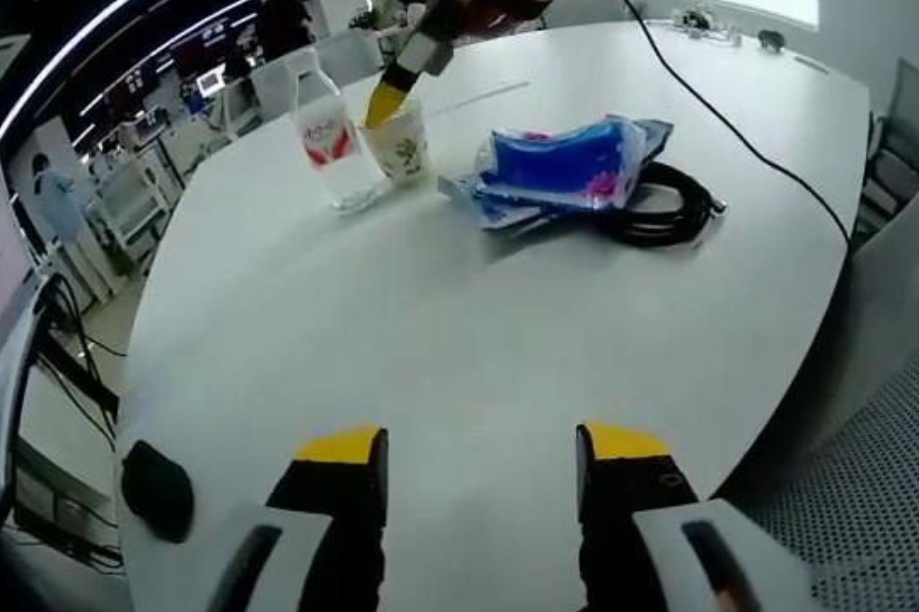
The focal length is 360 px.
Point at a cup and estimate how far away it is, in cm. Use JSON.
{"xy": [396, 142], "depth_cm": 33.4}
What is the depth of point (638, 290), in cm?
22.5
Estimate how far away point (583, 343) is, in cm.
20.5
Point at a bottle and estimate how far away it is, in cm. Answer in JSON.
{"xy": [340, 155], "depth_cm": 31.3}
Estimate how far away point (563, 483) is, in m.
0.15
